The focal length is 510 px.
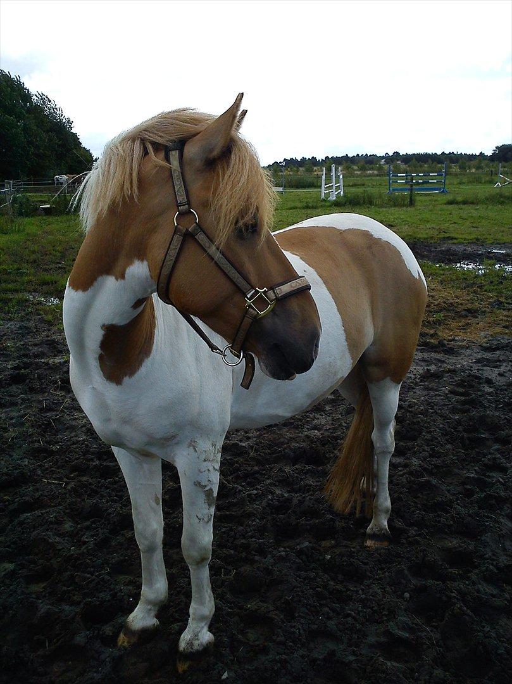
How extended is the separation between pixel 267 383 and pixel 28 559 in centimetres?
161

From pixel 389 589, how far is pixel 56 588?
1.66 metres

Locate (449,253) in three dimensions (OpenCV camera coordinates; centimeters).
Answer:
(391, -179, 1032)

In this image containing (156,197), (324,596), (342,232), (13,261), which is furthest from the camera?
(13,261)

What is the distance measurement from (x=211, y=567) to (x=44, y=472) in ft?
4.79

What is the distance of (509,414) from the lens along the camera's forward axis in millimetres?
4211

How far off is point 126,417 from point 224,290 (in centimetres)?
64

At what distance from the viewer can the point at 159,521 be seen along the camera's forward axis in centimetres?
229

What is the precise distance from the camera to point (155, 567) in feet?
7.66

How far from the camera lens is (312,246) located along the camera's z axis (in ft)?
9.30

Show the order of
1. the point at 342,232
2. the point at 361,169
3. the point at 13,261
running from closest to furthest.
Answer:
1. the point at 342,232
2. the point at 13,261
3. the point at 361,169

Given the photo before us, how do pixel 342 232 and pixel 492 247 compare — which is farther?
pixel 492 247

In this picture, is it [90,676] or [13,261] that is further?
[13,261]

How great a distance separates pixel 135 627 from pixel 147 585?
0.57 ft

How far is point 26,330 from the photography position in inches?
235

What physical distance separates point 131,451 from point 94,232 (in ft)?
2.95

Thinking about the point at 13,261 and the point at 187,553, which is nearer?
the point at 187,553

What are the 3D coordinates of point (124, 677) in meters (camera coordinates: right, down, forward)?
(-0.54, 1.38, 2.10)

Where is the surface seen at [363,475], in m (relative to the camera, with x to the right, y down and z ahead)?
(0.67, 0.83, 3.17)

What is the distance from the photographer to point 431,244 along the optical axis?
1143 cm

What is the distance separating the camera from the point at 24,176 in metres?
35.7

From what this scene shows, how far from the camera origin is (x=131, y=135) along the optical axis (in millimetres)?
1651

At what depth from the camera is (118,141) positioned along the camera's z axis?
1674mm
